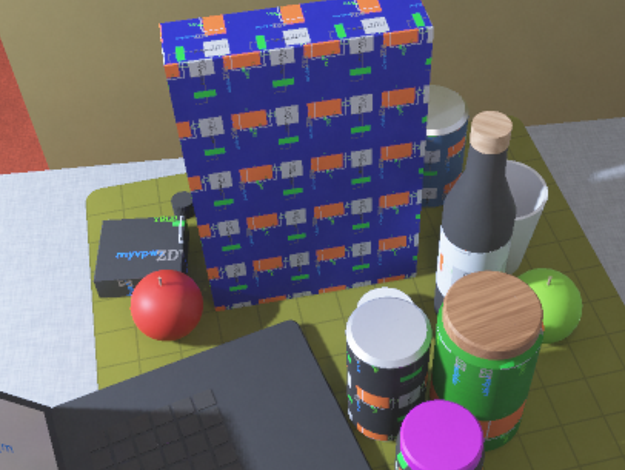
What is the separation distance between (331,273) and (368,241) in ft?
0.17

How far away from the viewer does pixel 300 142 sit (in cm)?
70.6

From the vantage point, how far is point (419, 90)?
2.255ft

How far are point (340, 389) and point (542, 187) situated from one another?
0.26 m

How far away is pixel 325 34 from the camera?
2.111 feet

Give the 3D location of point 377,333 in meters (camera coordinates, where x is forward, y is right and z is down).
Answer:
(0.680, 0.050, 0.075)

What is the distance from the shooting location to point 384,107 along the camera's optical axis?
0.69 meters

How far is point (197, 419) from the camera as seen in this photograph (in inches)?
30.00

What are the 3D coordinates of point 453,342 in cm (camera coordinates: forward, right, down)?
(65.4, 10.3, 7.9)

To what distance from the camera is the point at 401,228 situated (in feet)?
2.65

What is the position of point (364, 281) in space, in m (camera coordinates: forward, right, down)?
(0.857, 0.050, 0.044)

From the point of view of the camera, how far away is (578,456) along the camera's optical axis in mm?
738

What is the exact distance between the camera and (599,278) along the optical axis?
85.7cm

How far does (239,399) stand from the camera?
30.47 inches
